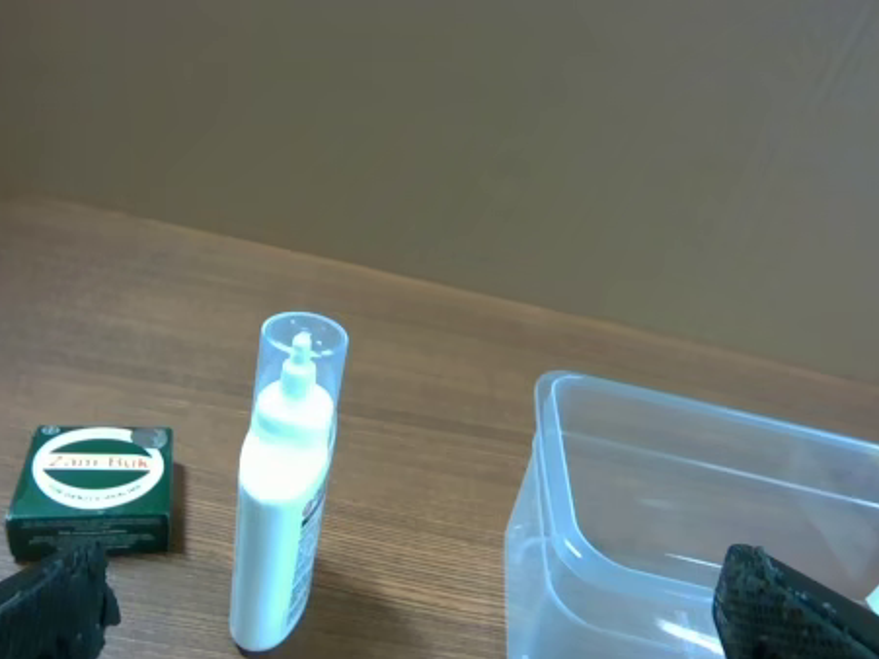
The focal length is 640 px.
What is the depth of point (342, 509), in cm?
33.5
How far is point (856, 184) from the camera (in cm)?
54.0
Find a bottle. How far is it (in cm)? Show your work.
Location: (287, 447)
Endpoints: (239, 476), (324, 489)
Span in pixels = √((324 − 239)² + (489 − 476)²) = 86 px
Physical span ≈ 2.9 cm
Distance from the camera = focal length × physical span / span in pixels = 640 × 2.9 / 86 = 21.6 cm
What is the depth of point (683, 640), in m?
0.212
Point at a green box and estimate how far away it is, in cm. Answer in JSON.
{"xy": [92, 496], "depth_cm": 27.6}
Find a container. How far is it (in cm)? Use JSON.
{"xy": [669, 478], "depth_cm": 32.9}
